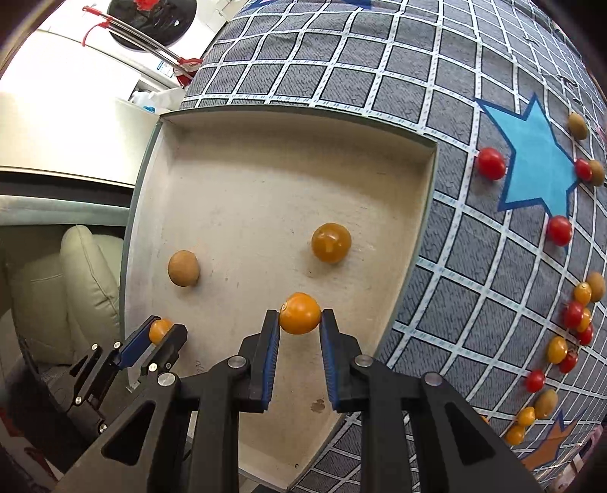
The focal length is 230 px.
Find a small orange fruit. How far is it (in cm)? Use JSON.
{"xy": [300, 312], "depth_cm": 11.4}
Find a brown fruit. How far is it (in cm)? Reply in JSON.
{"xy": [184, 271], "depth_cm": 15.5}
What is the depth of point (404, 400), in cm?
6.0
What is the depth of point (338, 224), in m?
0.131
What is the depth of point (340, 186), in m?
0.140
